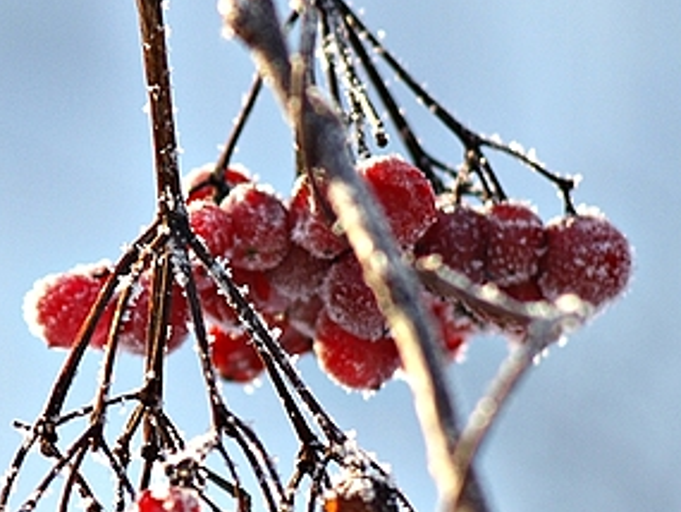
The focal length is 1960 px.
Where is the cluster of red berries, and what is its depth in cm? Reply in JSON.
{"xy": [330, 271], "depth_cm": 20.9}
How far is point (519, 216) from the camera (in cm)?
21.3
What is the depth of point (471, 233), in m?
0.211
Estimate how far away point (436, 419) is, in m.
0.109
